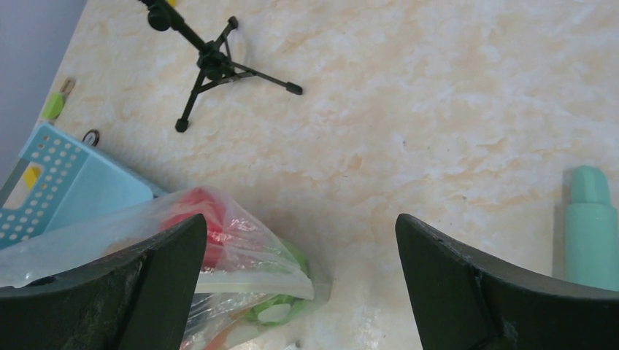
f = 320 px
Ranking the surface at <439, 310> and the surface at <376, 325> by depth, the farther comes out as the surface at <376, 325>.
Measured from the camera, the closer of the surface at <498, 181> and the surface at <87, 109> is the surface at <498, 181>.
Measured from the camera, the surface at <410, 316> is 293 millimeters away.
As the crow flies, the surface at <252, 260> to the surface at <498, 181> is 243 millimeters.
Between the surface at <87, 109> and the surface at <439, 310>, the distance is 683 millimeters.
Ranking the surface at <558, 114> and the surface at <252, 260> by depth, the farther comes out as the surface at <558, 114>.
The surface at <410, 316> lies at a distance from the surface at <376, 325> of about 34 millimeters.
